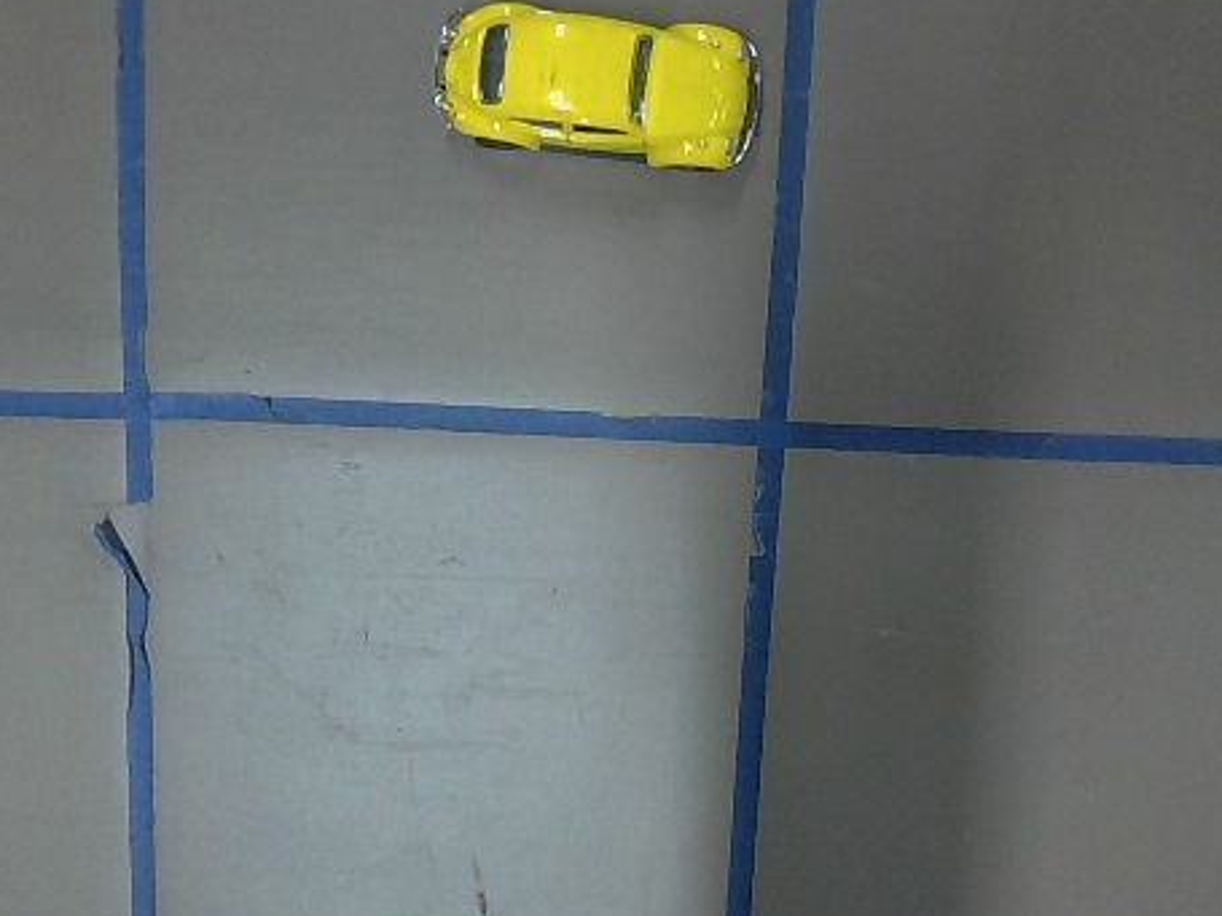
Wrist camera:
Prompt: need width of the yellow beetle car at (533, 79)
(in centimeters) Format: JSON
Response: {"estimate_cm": 4.3}

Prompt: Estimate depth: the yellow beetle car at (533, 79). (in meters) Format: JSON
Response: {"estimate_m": 0.418}

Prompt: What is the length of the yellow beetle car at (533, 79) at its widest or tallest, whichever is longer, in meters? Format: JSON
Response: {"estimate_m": 0.113}

